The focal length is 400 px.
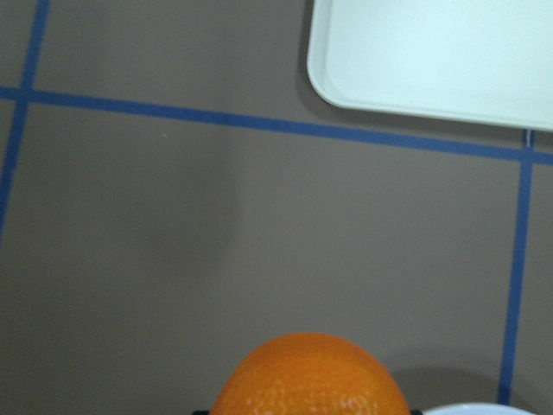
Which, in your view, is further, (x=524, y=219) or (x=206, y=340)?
(x=524, y=219)

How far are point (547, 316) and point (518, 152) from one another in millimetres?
134

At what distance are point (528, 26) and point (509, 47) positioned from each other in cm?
2.7

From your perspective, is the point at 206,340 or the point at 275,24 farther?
the point at 275,24

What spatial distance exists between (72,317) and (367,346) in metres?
0.23

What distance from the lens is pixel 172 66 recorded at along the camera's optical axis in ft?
1.06

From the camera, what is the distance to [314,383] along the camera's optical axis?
0.18m

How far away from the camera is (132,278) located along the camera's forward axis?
30.7 cm

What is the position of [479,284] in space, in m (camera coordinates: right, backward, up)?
(0.161, -0.319, -0.060)

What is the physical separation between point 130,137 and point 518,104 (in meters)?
0.32

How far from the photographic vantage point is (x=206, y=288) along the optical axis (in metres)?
0.31

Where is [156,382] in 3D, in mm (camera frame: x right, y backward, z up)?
(-90, -300, -129)

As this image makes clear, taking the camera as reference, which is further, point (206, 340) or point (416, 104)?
point (416, 104)

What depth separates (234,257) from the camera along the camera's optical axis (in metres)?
0.31

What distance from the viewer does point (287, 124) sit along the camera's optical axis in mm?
323

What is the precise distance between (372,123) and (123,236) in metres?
0.22

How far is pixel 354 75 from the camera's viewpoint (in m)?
0.33

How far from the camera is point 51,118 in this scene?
31.6cm

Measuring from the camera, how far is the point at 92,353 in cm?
30.0

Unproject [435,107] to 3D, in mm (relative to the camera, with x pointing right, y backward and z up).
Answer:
(130, -328, 83)

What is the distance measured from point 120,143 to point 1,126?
9.4cm
